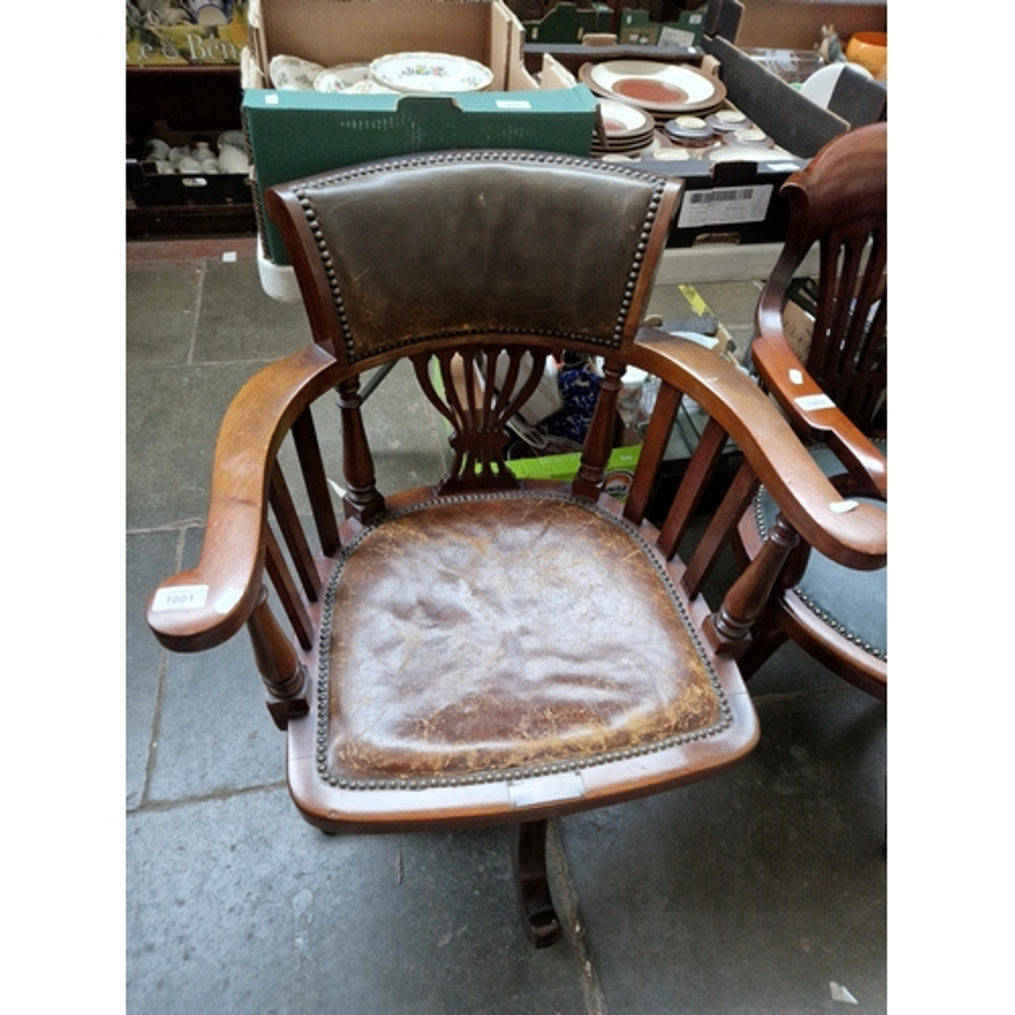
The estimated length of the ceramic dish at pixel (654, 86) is 0.24 m.
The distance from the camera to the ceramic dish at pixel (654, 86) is 1.52 m.
